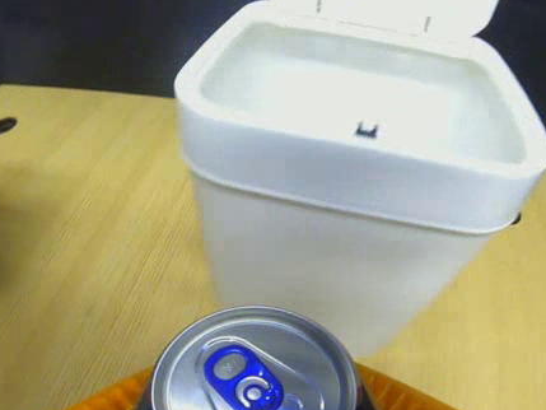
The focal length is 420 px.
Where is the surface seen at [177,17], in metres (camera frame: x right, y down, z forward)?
(-0.109, -0.250, 0.423)

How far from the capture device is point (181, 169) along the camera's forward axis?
36.7 centimetres

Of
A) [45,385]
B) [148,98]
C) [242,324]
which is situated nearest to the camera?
[242,324]

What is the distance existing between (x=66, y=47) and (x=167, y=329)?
0.415 meters

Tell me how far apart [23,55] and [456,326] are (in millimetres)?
588

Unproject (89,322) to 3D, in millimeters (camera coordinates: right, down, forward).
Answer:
(-122, 91, 245)

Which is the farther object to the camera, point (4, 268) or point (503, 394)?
point (4, 268)

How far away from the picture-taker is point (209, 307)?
0.872 feet

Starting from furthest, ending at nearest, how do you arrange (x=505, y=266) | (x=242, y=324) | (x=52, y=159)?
(x=52, y=159), (x=505, y=266), (x=242, y=324)

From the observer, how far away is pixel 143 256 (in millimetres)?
292

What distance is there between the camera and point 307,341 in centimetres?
10.3

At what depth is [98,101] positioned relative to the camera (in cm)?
45.0

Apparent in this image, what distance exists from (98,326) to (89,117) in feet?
0.943

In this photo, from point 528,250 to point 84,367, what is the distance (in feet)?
1.266

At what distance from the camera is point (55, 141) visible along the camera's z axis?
1.266 feet

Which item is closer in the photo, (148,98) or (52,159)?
(52,159)

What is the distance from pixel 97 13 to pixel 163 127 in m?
0.193

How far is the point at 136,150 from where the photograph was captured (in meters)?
0.383

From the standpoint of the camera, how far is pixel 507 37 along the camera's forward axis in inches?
11.30

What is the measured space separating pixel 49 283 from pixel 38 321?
1.42 inches

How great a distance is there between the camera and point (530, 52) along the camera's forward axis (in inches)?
11.54

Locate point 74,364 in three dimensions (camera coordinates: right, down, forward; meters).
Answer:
(-0.125, 0.117, 0.220)

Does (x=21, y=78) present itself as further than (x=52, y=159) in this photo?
Yes
